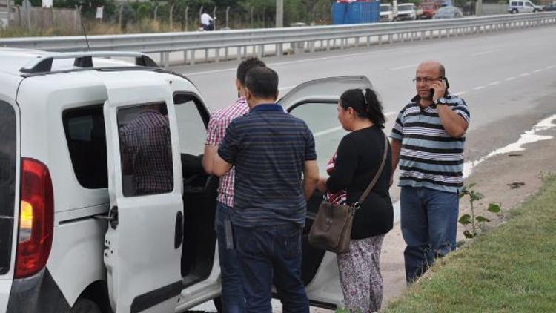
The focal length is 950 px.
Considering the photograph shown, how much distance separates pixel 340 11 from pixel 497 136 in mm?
34274

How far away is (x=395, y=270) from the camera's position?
7438 millimetres

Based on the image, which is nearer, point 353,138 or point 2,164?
point 2,164

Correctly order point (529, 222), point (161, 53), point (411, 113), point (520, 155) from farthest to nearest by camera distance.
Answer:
point (161, 53) > point (520, 155) > point (529, 222) > point (411, 113)

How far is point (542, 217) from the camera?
24.7 ft

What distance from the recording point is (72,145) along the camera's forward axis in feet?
14.5

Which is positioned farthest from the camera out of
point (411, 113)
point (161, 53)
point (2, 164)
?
point (161, 53)

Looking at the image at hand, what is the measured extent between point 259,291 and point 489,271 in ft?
5.62

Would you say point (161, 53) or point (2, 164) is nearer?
point (2, 164)

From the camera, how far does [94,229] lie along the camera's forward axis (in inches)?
175

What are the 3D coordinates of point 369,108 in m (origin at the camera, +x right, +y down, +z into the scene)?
(0.52, -0.27, 5.33)

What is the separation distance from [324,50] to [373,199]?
29.0 meters

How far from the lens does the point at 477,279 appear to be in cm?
575

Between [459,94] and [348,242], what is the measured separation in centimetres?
1575

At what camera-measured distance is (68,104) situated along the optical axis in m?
4.32

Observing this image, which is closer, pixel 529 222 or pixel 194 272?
pixel 194 272

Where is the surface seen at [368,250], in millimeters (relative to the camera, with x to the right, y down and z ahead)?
(521, 542, 5469)

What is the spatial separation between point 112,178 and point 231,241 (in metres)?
0.84

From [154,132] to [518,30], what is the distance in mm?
52528

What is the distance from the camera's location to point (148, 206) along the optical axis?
469 centimetres

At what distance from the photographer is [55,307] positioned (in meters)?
4.23

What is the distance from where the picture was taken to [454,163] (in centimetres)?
607

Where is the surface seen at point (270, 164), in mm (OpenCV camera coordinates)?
(-39, 39, 4762)
